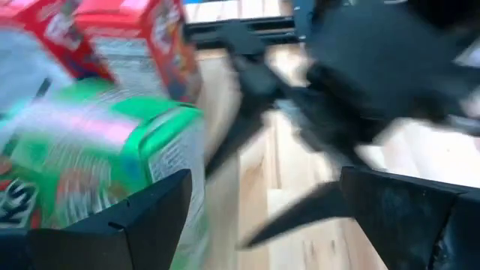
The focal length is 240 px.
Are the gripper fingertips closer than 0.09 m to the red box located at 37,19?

nope

